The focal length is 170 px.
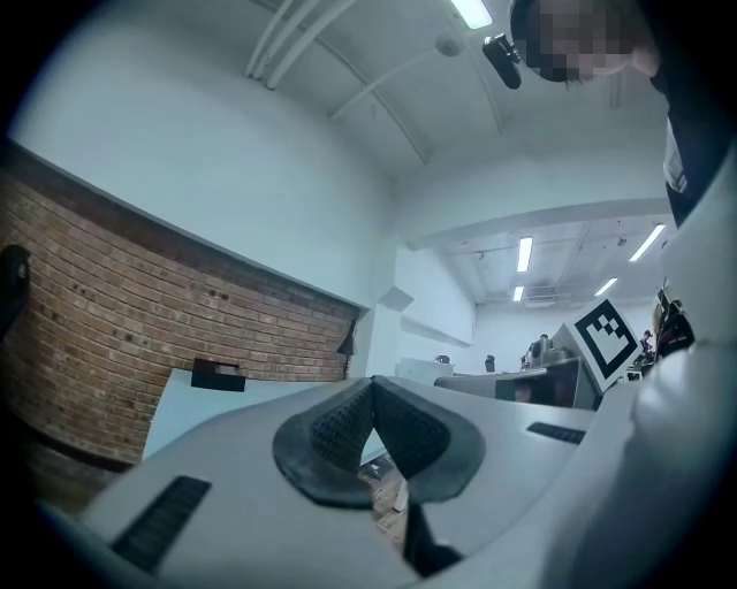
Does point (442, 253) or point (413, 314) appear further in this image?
point (442, 253)

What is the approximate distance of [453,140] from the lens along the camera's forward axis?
1515 mm

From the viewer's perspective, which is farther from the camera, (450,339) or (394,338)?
(450,339)

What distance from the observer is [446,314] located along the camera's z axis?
2987mm

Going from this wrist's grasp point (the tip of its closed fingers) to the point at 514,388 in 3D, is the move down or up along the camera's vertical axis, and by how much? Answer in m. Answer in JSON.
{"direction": "down", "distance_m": 0.025}

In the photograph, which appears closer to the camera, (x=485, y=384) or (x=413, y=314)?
(x=485, y=384)

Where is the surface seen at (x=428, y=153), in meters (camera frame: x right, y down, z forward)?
(0.700, -1.675, 1.721)

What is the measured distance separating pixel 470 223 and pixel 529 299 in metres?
5.027

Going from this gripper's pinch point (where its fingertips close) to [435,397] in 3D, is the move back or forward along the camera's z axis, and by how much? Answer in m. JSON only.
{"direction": "back", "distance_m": 0.038}

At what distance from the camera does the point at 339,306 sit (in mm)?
1421

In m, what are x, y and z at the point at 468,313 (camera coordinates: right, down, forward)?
(2.676, 0.599, 4.421)

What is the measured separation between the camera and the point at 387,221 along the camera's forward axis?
1.824 metres

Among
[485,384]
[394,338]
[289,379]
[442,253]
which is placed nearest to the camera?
[485,384]

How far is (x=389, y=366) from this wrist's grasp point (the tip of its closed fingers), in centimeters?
158.2

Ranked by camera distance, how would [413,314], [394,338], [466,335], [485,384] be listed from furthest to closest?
[466,335] → [413,314] → [394,338] → [485,384]

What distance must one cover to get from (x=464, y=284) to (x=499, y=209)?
3498 millimetres

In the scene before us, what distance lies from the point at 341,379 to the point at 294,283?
0.873 m

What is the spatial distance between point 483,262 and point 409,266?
2616 mm

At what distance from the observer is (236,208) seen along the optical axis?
0.747 metres

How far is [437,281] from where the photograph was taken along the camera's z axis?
278.0 cm

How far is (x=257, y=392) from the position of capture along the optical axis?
71.2cm

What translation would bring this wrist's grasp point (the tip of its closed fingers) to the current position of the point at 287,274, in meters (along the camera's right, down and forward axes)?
(-0.503, -0.157, 0.862)

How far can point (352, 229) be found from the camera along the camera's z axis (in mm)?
1411

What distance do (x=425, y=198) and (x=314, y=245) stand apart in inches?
49.50

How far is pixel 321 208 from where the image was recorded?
1.182 metres

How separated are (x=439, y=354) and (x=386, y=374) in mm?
1999

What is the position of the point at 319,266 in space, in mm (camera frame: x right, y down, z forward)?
(-348, -174, 1147)
